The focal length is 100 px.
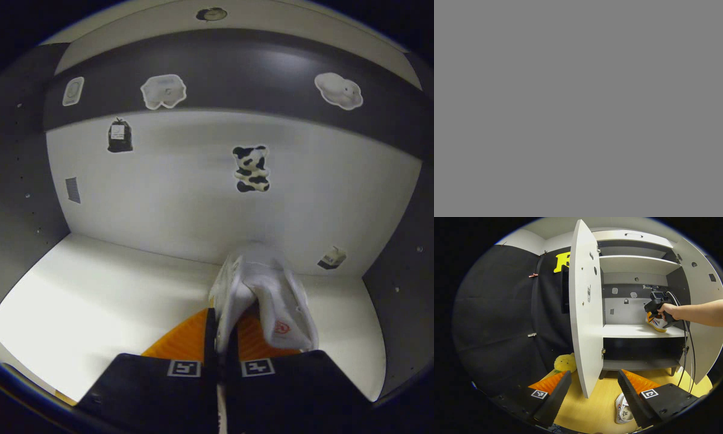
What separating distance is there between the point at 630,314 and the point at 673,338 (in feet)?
1.193

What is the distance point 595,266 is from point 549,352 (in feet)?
3.255

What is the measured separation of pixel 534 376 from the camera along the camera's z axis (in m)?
0.854

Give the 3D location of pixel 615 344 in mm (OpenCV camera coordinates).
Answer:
(274, 160, 673)

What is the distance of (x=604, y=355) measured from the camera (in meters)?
0.548

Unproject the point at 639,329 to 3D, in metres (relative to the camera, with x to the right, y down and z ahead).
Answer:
(0.318, 0.024, 0.429)

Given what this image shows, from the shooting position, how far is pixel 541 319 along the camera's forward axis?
3.101 feet

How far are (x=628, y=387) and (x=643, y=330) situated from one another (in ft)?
1.362

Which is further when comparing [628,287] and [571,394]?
[628,287]

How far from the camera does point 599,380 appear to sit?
466 mm

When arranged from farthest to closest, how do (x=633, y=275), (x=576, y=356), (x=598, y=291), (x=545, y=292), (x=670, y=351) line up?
(x=545, y=292) > (x=633, y=275) > (x=670, y=351) > (x=598, y=291) > (x=576, y=356)

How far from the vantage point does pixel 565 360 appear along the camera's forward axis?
22.05 inches

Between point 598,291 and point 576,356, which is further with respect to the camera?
point 598,291

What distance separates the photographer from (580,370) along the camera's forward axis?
20.8 cm

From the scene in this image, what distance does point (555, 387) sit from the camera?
0.097 metres

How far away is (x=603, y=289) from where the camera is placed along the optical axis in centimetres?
62.5

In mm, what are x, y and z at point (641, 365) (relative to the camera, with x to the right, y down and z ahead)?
(305, 235, 366)

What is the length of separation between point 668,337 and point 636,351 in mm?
276

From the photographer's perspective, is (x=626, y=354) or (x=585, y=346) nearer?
(x=585, y=346)

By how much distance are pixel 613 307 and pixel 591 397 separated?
0.643m

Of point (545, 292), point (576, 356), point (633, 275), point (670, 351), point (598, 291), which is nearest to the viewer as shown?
point (576, 356)

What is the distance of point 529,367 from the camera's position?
839 mm

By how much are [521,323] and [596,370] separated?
822 millimetres
